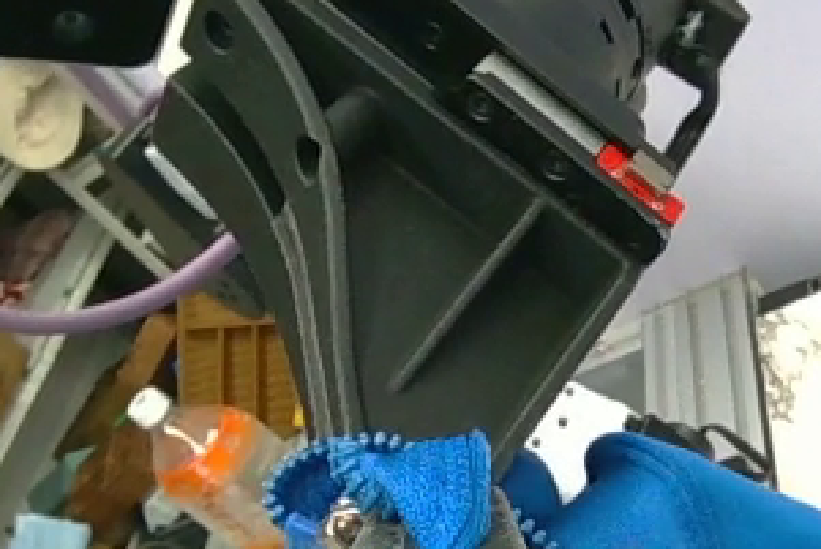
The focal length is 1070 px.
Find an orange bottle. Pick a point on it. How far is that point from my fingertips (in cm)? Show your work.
Where the fingertips would meet: pixel (457, 509), depth: about 14.9 cm
Orange bottle: pixel (214, 454), depth: about 88.3 cm
Forward = object depth - fingertip depth = 88.3 - 14.9 = 73.4 cm
Right of the fingertips: about -23.0 cm
Down from the fingertips: about 5.2 cm
Straight-line distance = sqrt(forward^2 + right^2 + down^2) = sqrt(73.4^2 + (-23.0)^2 + 5.2^2) = 77.1 cm
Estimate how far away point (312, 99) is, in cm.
19.2
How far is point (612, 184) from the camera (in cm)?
19.9
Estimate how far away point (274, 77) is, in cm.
19.3
